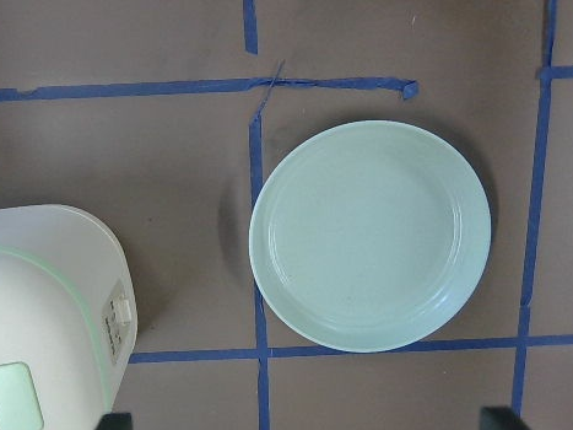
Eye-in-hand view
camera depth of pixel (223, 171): 19 inches
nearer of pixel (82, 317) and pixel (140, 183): pixel (82, 317)
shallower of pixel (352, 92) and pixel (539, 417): pixel (352, 92)
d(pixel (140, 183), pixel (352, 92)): 8 inches
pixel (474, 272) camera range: 19 inches
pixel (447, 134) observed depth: 19 inches
